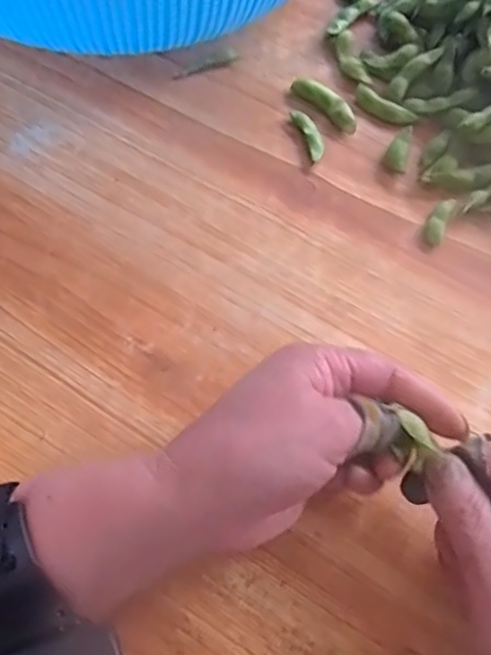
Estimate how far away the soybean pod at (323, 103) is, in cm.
43.5
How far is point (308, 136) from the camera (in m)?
0.415
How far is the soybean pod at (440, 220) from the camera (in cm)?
39.0
